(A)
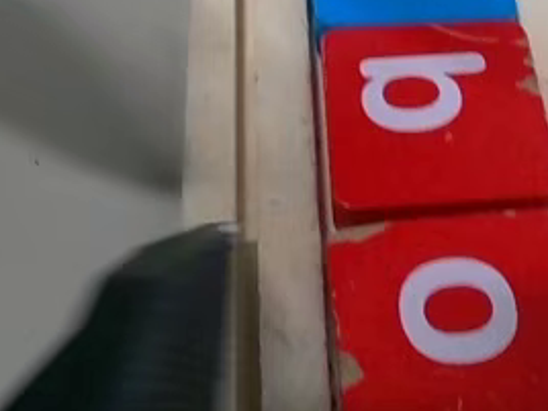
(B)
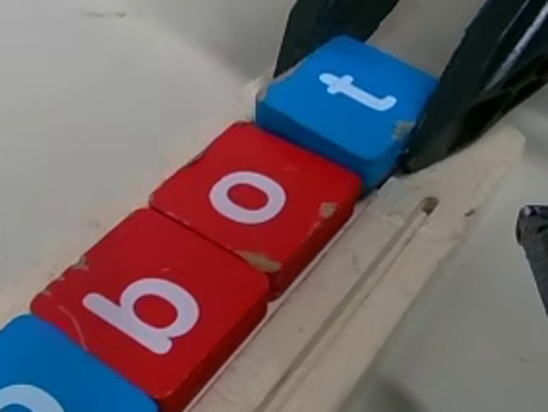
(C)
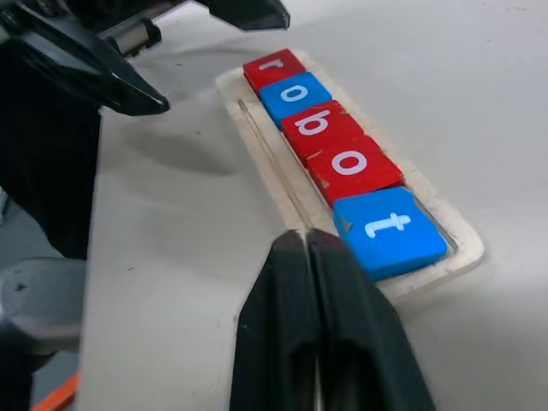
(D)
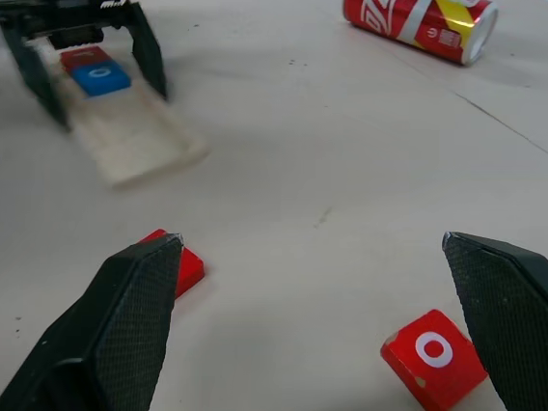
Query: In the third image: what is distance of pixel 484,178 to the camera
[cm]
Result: 13.5 cm
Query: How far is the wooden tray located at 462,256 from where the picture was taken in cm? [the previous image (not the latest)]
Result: 11.4 cm
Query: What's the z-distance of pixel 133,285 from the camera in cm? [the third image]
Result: 13.8 cm
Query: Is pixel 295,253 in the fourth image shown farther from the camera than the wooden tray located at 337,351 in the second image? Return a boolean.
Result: true
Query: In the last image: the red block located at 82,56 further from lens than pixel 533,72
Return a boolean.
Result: false
